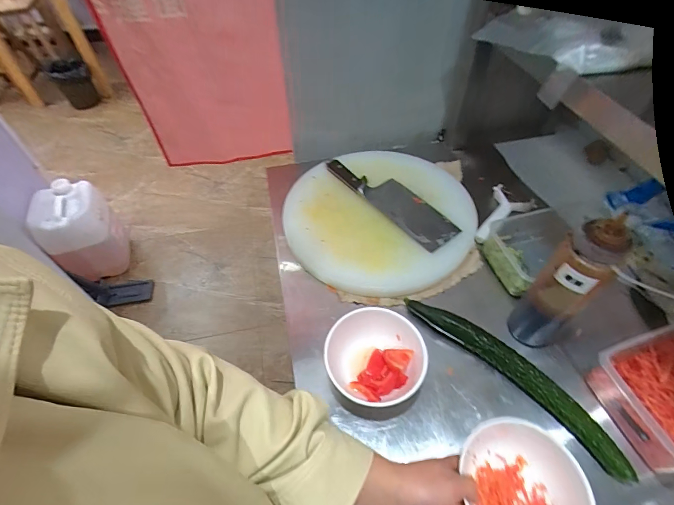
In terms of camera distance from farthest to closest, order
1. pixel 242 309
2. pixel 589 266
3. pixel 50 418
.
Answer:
1. pixel 242 309
2. pixel 589 266
3. pixel 50 418

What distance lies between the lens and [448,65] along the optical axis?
0.843 metres

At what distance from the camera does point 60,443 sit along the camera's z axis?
0.164m

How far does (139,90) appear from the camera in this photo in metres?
0.832

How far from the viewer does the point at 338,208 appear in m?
0.720

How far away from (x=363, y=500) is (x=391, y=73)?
2.558 ft

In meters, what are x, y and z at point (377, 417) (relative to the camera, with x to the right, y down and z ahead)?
(0.056, 0.230, 0.495)

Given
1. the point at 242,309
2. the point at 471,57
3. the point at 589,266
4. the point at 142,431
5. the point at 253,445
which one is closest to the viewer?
the point at 142,431

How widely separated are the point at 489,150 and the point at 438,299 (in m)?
0.464

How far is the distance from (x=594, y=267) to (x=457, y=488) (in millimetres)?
286

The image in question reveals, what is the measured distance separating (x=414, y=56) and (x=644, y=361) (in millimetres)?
672

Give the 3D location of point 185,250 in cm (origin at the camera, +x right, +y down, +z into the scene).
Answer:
(-75.5, -1.2, 177.6)

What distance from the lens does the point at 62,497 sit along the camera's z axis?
0.157 metres

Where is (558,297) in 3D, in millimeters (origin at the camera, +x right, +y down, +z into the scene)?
(284, 58, 456)

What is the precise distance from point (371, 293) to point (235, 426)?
34.4cm

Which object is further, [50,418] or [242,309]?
[242,309]

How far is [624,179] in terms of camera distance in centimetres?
79.0

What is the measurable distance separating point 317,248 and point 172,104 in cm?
51.1

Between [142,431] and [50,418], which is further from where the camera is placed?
[142,431]

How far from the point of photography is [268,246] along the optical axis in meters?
1.671

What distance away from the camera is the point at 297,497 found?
313mm

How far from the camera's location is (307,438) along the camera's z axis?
33.1 centimetres

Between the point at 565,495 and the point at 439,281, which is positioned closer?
the point at 565,495
